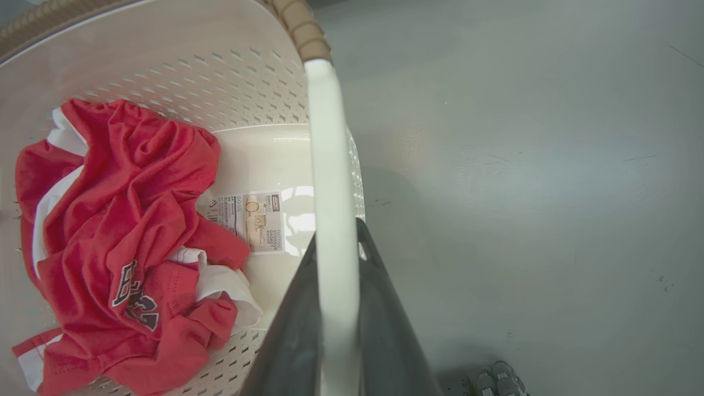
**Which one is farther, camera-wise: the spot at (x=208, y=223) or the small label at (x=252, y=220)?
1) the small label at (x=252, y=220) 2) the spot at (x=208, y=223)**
1)

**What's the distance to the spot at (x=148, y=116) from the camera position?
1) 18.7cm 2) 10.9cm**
1)

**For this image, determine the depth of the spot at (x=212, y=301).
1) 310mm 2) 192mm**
2)

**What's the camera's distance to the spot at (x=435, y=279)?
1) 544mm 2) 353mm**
2)

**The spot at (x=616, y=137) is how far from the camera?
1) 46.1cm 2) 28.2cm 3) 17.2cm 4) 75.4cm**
2)

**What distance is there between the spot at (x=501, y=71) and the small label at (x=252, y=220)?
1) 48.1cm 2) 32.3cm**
2)

